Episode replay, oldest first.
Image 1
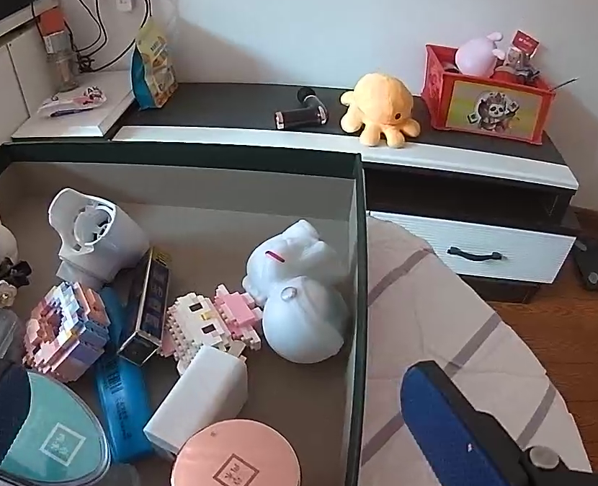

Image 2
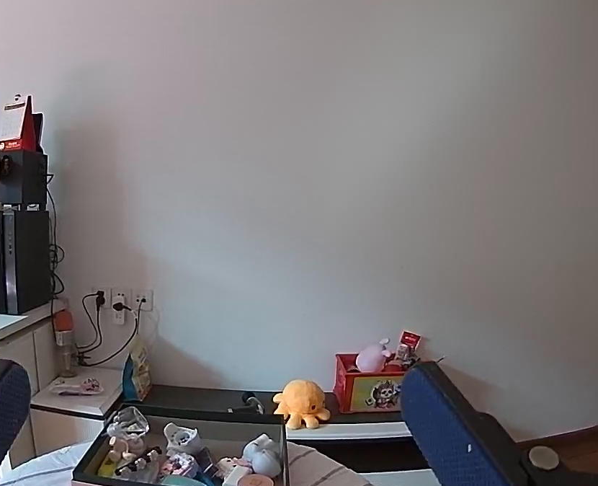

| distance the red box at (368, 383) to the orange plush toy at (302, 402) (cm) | 25.6 |
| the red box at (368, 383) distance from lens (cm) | 150.0 |
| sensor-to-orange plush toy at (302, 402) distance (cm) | 139.9 |
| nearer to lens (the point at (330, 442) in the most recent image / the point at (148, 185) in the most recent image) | point at (330, 442) in the most recent image |
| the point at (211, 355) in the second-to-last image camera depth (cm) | 18.4 |
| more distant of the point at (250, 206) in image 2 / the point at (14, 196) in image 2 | point at (250, 206) in image 2 |
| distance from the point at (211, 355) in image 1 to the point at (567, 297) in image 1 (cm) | 134.5 |
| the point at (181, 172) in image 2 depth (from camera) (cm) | 162.3 |
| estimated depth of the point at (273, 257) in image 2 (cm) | 166.4 |
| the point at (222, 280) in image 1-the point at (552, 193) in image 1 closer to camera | point at (222, 280) in image 1 |
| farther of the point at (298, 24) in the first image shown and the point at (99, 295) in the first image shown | point at (298, 24) in the first image shown |
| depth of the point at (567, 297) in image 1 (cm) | 119.3 |
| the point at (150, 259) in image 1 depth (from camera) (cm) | 24.2 |
